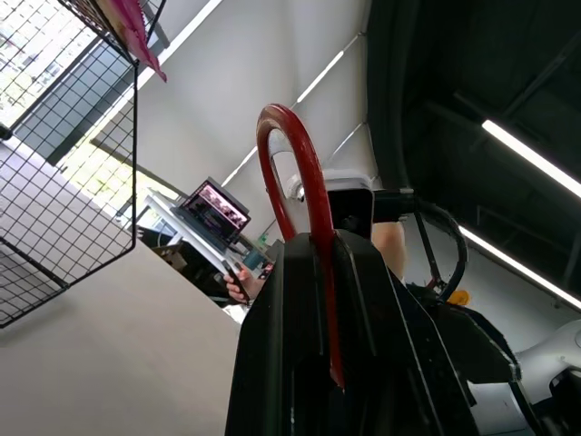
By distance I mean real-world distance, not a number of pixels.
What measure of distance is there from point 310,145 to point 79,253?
15.84 inches

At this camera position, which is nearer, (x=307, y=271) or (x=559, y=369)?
(x=307, y=271)

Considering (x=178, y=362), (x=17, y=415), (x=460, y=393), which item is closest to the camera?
(x=460, y=393)

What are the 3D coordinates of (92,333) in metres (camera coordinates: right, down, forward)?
(-0.167, 0.097, 0.296)

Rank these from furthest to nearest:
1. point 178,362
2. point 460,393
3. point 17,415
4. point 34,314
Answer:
point 178,362
point 34,314
point 17,415
point 460,393

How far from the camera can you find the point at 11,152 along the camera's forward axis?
0.528m

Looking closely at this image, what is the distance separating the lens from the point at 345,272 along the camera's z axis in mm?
75

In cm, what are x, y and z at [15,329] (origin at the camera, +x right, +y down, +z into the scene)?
(-18.8, 7.5, 24.0)

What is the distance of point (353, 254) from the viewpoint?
0.258 feet

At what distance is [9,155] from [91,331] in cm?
37.1

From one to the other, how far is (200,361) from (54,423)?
0.201 m

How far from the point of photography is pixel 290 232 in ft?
0.553

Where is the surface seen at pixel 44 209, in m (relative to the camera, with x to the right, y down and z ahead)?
(-0.306, -0.012, 0.437)

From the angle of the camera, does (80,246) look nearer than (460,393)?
No

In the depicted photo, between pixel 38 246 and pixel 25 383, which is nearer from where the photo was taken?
pixel 25 383

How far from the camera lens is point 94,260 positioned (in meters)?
0.420

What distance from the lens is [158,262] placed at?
1.976 ft

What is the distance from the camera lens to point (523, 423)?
0.621 ft

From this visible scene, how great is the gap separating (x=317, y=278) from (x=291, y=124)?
0.043 metres

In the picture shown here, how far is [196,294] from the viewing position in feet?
1.951

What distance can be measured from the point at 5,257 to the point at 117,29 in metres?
0.213

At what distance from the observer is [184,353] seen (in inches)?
15.14

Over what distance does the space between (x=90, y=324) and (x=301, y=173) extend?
0.294 metres
